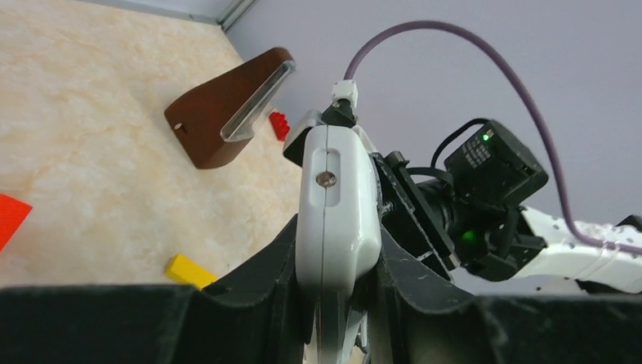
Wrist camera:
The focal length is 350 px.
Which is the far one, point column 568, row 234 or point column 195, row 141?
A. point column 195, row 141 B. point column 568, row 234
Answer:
A
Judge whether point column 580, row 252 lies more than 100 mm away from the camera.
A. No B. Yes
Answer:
B
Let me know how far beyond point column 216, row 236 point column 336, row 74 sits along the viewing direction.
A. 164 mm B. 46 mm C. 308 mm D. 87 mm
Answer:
C
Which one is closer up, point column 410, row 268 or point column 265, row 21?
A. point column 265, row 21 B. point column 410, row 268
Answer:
B
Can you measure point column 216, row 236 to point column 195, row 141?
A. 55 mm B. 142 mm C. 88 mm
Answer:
B
